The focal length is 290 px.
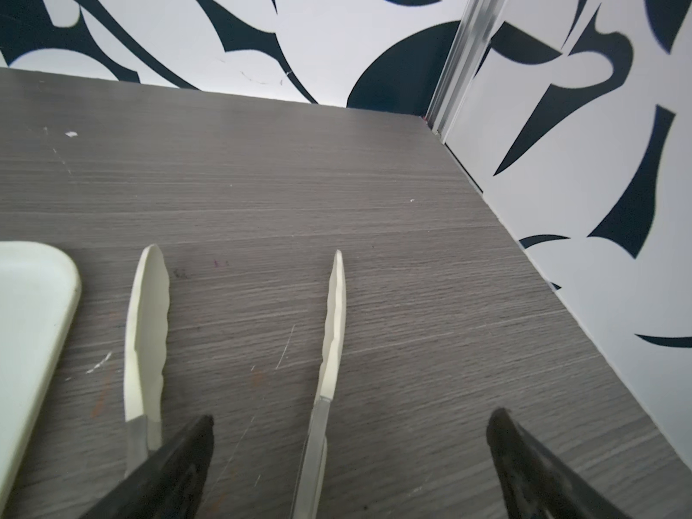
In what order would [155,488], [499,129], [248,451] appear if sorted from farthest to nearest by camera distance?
[499,129] → [248,451] → [155,488]

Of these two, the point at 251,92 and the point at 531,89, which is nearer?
the point at 531,89

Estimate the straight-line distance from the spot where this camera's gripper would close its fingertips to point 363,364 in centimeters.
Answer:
8.5

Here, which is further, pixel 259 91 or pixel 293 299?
pixel 259 91

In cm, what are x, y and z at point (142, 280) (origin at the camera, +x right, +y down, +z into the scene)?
(-10.2, 1.0, 14.9)

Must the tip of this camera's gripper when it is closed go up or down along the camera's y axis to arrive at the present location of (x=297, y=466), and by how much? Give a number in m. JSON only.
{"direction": "down", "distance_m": 0.042}

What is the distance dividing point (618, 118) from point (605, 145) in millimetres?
22

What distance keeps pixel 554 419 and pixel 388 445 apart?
4.48 inches

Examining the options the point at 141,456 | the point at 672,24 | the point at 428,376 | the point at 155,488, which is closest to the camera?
the point at 155,488

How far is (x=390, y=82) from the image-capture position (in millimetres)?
437

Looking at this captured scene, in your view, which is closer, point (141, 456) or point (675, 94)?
point (141, 456)

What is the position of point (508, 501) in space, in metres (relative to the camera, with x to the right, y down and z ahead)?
(0.047, 0.065, 0.081)

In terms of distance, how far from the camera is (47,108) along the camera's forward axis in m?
0.27

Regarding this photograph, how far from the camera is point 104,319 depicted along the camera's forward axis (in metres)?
0.16

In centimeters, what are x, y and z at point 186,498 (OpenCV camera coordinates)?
(-4.4, 6.1, 8.0)

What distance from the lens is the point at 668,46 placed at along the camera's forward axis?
0.23 m

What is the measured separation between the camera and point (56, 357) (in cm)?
14.0

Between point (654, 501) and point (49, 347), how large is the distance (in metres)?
0.33

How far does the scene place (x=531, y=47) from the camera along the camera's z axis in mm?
338

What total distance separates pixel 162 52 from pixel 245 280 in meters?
0.32

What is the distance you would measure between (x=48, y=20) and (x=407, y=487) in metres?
0.50

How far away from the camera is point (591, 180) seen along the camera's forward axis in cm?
28.4

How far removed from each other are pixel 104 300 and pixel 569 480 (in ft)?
0.72

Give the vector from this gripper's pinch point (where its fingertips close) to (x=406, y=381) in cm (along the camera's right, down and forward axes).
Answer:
(3.6, 1.9, 8.3)

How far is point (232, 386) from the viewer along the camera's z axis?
0.513ft

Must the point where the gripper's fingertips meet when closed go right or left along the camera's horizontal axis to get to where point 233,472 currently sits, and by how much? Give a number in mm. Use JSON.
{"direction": "left", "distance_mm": 53}

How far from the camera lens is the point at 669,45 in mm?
226
